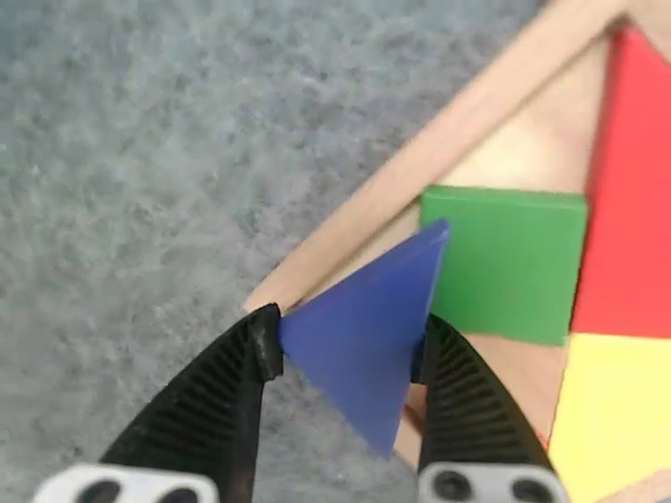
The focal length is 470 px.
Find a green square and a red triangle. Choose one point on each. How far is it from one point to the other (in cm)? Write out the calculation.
Green square: pixel (512, 263), depth ≈ 11.9 cm
Red triangle: pixel (635, 177), depth ≈ 10.8 cm
Offset in the image plane ≈ 3.1 cm
Depth offset = 11.9 − 10.8 = 1.1 cm
Distance = √(offset in the image plane² + depth offset²) = √(3.1² + 1.1²) = 3.3 cm
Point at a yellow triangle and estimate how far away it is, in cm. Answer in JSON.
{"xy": [614, 414], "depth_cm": 13.4}
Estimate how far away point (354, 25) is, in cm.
11.2
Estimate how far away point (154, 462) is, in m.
0.077
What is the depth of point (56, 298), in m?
0.154
